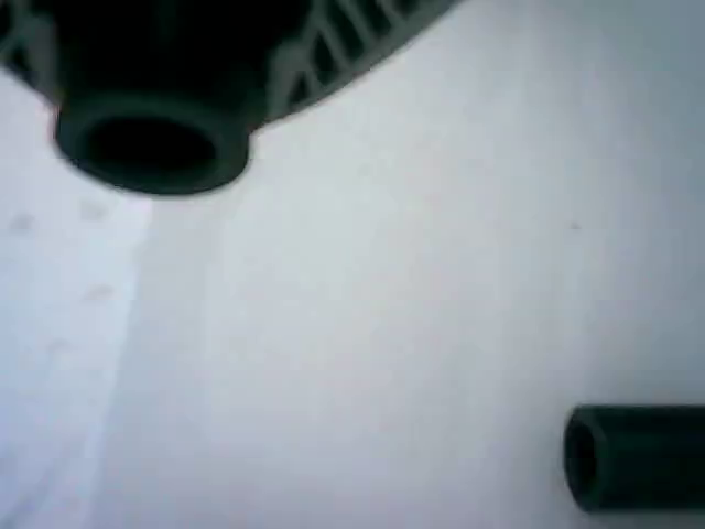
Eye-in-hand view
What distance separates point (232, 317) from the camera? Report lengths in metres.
That's 0.259 m.
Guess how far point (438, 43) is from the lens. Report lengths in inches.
Close to 10.8 in.
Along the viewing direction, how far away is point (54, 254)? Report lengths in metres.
I'd say 0.248 m.
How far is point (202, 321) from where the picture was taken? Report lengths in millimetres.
257 mm from the camera.
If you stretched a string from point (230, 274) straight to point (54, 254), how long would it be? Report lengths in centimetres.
I get 8.5 cm.
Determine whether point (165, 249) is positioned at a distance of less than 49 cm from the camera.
yes
